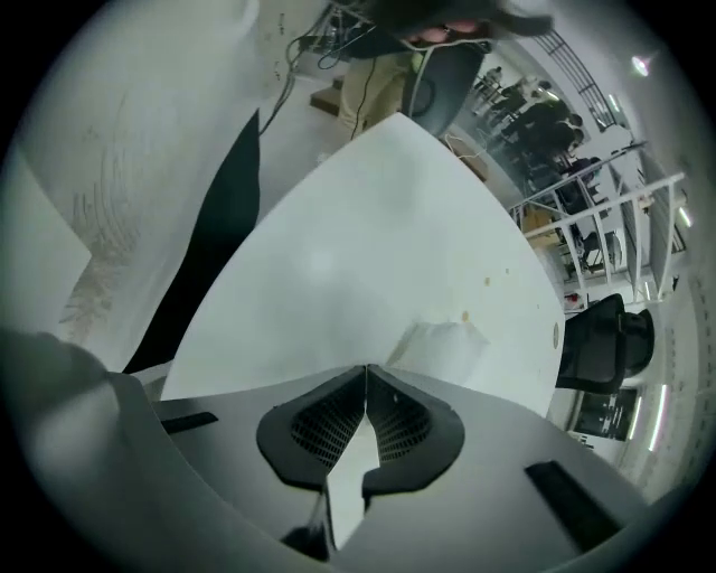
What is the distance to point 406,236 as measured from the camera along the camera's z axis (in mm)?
127

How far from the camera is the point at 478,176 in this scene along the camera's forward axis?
136.2cm

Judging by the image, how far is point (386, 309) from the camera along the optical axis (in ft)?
0.365

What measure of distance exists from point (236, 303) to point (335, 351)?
0.064 m

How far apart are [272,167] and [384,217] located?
1223mm

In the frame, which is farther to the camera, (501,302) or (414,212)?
(501,302)

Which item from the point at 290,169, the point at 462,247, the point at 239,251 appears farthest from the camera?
the point at 290,169

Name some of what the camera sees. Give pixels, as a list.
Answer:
- tissue (442, 349)

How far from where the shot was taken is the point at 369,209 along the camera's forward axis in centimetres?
12.0

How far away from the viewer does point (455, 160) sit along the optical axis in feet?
0.594

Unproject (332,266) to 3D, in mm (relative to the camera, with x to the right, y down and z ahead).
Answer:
(-20, -12, 104)

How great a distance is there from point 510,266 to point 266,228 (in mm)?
265

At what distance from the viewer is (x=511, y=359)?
0.155 m

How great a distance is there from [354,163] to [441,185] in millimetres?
96

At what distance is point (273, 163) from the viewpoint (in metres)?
0.893

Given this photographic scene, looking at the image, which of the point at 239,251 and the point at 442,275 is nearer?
the point at 239,251

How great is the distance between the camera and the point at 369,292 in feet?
0.359

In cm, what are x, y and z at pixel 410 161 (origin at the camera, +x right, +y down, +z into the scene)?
(4.5, -12.7, 14.7)
